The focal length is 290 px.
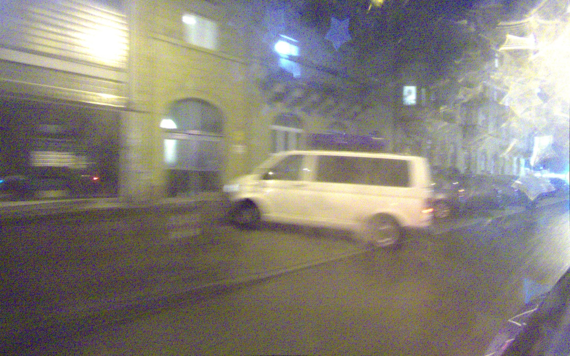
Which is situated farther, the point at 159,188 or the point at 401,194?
the point at 159,188

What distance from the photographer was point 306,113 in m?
13.6

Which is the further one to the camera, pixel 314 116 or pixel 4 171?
pixel 314 116

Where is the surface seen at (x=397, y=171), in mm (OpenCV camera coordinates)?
(2385, -65, 6055)

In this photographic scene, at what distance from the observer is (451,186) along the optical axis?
996 cm

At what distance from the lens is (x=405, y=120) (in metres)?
19.3

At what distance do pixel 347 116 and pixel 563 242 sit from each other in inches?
400

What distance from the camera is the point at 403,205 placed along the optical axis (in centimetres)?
595

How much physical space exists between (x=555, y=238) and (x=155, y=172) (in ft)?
37.1

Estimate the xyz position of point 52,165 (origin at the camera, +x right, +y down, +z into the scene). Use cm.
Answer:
(-646, -25, 835)

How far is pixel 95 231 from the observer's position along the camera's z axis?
6.07 m

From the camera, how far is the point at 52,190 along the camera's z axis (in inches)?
335

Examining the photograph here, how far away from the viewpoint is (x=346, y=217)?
6.24 metres

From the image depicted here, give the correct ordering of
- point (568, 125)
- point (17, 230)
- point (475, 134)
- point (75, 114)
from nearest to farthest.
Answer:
point (17, 230)
point (75, 114)
point (475, 134)
point (568, 125)

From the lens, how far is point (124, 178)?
9.39m

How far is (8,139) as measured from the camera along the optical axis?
29.8 feet

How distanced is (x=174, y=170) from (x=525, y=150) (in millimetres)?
41857

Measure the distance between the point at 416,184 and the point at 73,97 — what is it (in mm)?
9560

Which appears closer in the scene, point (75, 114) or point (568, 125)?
point (75, 114)

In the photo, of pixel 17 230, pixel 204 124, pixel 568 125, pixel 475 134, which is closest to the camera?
pixel 17 230

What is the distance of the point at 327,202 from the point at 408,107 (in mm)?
15589

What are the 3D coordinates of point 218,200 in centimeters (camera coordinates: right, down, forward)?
(-116, 46, 551)

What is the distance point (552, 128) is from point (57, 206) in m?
107
